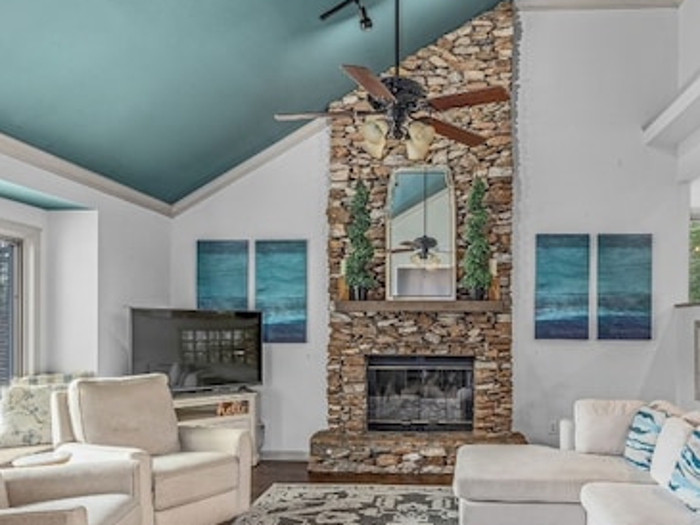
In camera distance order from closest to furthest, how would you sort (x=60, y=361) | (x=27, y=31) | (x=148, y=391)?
(x=27, y=31) < (x=148, y=391) < (x=60, y=361)

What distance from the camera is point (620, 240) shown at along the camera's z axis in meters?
5.82

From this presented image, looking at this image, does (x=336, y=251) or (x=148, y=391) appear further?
(x=336, y=251)

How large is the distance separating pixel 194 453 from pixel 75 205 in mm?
2244

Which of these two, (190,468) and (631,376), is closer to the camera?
(190,468)

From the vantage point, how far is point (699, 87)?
440 centimetres

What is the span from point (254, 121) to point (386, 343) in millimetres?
2319

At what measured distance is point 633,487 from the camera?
130 inches

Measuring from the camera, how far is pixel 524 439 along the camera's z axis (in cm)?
564

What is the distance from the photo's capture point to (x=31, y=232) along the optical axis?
531 centimetres

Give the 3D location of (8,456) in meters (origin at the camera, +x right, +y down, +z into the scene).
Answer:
(-2.14, 1.25, 4.25)

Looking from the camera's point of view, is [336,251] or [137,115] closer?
[137,115]

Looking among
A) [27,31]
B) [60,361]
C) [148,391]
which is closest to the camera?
[27,31]

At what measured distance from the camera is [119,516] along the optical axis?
305 cm

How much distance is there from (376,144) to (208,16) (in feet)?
4.88

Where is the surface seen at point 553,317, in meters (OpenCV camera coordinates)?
(1.93, 0.52, 5.87)

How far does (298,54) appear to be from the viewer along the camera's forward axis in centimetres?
526

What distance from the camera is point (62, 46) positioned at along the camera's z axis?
3.85 meters

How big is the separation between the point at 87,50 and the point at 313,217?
2.81 m

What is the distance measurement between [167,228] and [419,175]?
2540mm

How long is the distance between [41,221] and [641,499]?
4768 mm

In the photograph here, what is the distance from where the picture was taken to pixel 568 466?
146 inches

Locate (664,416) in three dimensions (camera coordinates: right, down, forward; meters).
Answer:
(2.00, 0.98, 3.79)
